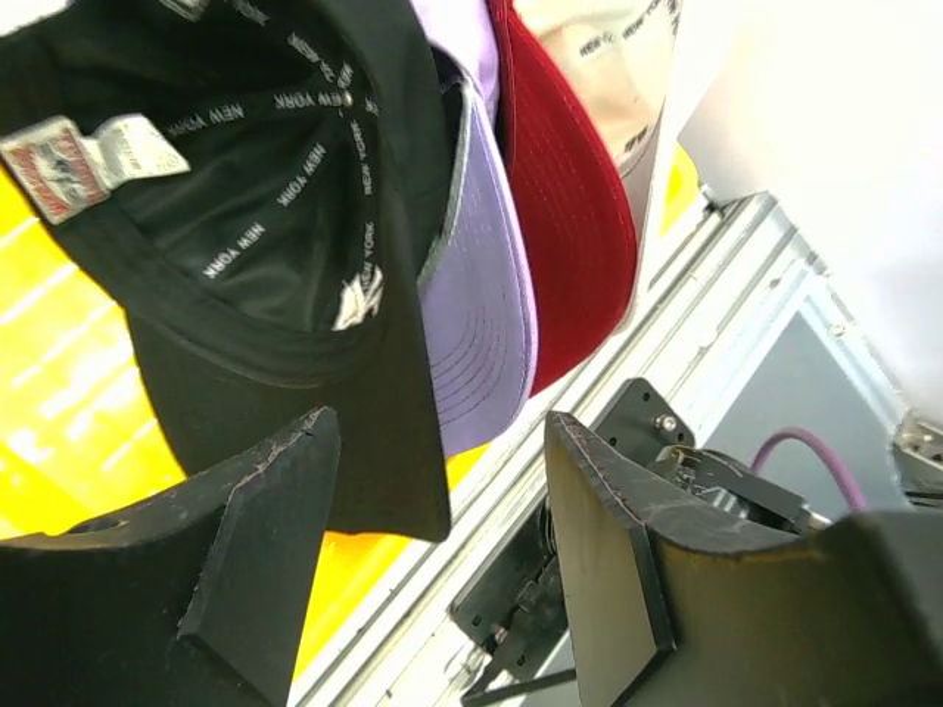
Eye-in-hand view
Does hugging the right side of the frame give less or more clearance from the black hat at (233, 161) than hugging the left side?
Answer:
More
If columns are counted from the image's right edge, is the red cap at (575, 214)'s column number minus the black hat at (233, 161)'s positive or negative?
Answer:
Negative
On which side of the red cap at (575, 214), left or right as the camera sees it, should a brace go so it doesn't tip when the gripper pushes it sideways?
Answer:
Right
